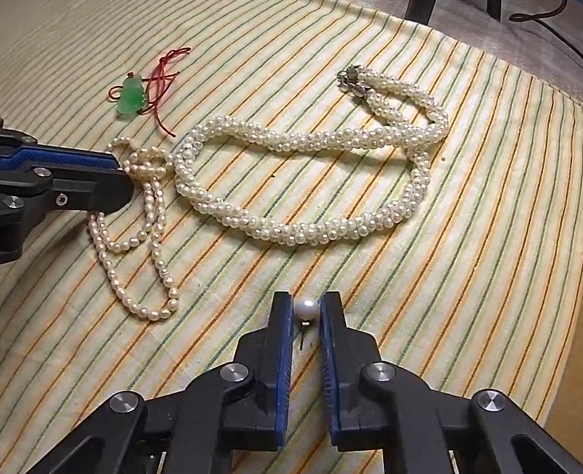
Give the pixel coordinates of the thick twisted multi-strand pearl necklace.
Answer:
(314,179)

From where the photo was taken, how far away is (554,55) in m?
0.202

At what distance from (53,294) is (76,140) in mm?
83

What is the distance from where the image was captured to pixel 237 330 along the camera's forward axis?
0.124 meters

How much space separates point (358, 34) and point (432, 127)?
8.7 centimetres

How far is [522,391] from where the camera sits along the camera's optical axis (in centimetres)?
11.0

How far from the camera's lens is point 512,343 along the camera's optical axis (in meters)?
0.118

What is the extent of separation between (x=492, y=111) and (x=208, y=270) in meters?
0.167

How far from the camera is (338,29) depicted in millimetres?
194

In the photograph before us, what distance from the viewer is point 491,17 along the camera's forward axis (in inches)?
8.65

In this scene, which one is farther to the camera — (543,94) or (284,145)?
(543,94)

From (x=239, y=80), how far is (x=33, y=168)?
112mm

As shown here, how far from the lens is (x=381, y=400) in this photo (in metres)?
0.072

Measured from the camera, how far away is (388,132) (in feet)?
0.495

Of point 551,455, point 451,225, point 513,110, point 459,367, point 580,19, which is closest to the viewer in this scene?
point 551,455

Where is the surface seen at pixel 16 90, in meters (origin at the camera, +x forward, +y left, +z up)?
(0.182, 0.195, 0.098)

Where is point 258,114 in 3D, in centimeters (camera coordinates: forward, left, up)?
(16.4, 1.6, 5.8)

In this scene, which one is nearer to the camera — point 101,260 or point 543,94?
point 101,260
